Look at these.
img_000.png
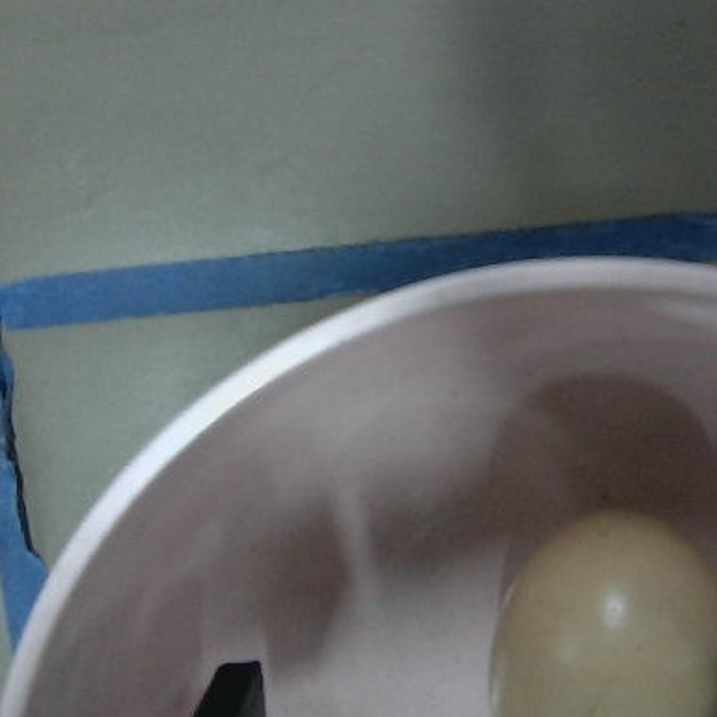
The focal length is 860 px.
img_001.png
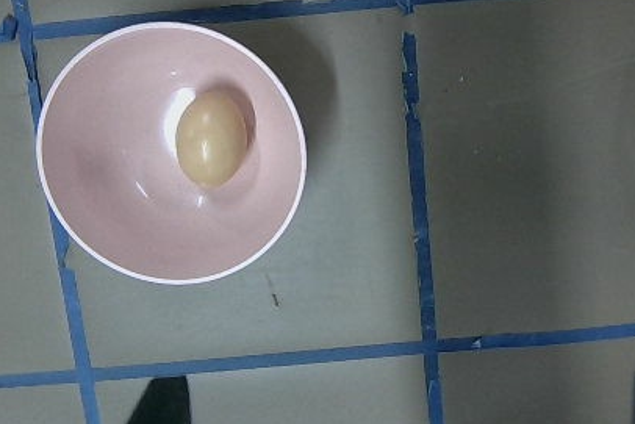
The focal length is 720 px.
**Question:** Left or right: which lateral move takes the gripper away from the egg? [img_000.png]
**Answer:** left

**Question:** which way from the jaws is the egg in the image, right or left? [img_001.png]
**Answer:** left

